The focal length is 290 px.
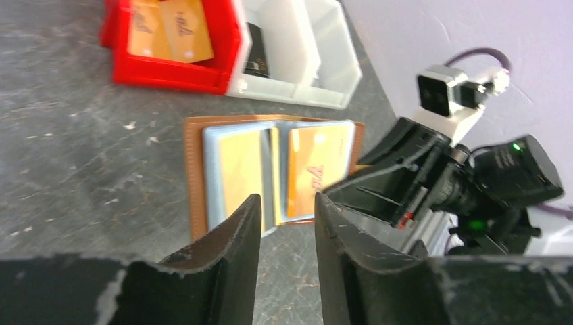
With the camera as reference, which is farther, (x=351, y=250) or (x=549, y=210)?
(x=549, y=210)

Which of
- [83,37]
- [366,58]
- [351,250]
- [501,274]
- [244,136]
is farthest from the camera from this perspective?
[366,58]

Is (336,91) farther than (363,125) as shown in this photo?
Yes

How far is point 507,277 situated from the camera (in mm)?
32

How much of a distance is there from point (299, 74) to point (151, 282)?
39.8cm

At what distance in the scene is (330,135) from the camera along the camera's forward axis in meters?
0.243

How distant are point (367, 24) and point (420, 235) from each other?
52.6 centimetres

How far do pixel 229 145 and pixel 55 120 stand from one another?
0.171 m

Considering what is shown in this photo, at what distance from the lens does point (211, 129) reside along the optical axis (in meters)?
0.187

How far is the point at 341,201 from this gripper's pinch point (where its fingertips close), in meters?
0.135

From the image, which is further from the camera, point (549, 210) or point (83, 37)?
point (549, 210)

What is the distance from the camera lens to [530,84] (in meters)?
0.577

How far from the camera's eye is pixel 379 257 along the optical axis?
0.231 feet

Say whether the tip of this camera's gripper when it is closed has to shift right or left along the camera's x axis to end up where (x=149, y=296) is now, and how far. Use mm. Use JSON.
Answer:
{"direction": "left", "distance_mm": 16}

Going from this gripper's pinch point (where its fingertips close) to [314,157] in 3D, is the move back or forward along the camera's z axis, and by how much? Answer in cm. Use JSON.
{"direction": "forward", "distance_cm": 9.6}

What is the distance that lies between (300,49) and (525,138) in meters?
0.284

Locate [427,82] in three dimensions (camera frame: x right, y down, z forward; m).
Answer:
(0.132, -0.079, 0.283)

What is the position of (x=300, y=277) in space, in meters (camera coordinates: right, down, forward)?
(0.012, 0.147, 0.375)

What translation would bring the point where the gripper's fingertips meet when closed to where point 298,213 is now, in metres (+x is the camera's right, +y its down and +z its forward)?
(0.008, 0.026, 0.108)

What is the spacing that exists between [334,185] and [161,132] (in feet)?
0.622

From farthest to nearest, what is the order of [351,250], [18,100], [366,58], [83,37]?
[366,58], [83,37], [18,100], [351,250]

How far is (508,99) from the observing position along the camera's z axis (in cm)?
60.7

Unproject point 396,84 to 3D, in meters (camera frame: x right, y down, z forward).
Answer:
(0.265, -0.198, 0.736)

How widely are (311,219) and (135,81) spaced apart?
0.695 ft

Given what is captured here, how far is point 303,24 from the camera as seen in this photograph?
0.411 meters

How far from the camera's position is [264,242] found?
355 mm

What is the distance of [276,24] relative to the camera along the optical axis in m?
0.439
